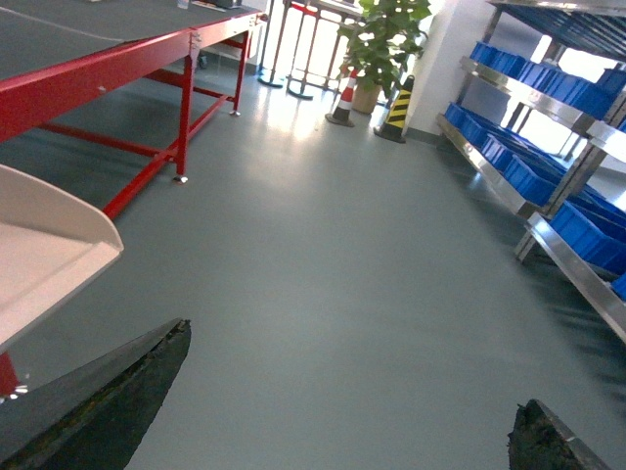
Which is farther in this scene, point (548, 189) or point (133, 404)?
point (548, 189)

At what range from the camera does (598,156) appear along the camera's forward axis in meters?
2.105

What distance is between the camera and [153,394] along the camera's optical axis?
8.8 centimetres

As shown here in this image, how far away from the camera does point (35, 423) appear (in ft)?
0.204

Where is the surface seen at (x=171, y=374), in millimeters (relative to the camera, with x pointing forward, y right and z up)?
(100, -38, -34)

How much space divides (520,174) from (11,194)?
2.717 meters

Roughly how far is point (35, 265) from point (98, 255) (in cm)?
4.5

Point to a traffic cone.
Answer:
(344, 99)

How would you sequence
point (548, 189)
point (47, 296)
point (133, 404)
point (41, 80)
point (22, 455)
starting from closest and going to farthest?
point (22, 455) < point (133, 404) < point (47, 296) < point (41, 80) < point (548, 189)

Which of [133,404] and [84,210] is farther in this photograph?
[84,210]

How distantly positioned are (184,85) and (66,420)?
2.100 meters

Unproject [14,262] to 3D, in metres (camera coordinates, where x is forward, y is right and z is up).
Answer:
(0.303, -0.239, -0.016)

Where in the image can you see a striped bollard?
(398, 107)

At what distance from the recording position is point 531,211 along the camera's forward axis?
2411 mm

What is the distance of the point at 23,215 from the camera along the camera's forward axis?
33.0 centimetres

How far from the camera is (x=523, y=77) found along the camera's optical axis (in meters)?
2.722

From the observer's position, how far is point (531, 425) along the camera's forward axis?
87 millimetres

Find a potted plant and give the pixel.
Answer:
[385, 38]

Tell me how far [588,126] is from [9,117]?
2.478 m

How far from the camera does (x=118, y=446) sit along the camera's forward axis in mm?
78
